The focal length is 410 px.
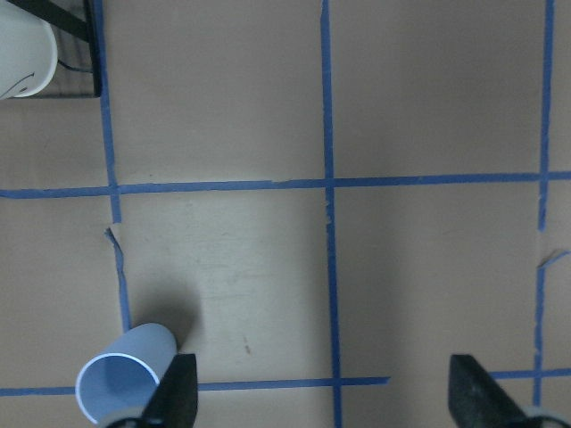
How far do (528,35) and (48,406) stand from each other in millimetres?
700

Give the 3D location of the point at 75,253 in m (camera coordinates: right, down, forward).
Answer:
(-0.244, 0.044, 0.475)

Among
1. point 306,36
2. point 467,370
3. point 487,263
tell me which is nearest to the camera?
point 467,370

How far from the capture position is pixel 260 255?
47.7cm

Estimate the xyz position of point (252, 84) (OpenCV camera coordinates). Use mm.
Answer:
(-39, -143, 451)

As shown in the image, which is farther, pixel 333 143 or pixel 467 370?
pixel 333 143

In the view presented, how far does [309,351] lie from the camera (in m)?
0.492

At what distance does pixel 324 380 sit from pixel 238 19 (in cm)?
42.3

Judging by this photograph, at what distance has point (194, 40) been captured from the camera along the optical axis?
44.5 centimetres

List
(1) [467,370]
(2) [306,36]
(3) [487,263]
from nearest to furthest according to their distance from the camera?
(1) [467,370] → (2) [306,36] → (3) [487,263]

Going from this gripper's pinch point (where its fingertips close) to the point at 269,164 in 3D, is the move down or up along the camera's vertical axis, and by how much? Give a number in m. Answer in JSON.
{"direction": "up", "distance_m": 0.115}

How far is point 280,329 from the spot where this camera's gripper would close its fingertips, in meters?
0.338

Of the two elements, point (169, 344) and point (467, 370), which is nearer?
point (467, 370)

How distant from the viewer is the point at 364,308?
486mm

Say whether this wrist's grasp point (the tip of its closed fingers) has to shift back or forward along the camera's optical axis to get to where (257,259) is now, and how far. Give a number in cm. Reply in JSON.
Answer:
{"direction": "forward", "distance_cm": 31.7}

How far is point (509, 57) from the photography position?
44.9cm

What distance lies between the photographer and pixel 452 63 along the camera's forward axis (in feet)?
1.476

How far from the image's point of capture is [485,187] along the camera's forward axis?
1.534ft

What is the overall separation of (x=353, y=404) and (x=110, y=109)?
0.444 metres

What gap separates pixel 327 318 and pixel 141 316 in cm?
21.9

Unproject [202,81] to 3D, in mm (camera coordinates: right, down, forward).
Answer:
(-92, -146, 450)

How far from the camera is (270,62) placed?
0.448 metres

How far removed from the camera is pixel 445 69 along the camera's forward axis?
0.450 meters

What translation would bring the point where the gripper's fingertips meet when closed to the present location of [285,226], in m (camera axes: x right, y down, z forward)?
(-0.016, -0.045, 0.312)

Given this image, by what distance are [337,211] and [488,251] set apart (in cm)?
18.1

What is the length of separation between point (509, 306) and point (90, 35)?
55.6 centimetres

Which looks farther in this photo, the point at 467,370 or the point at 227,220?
the point at 227,220
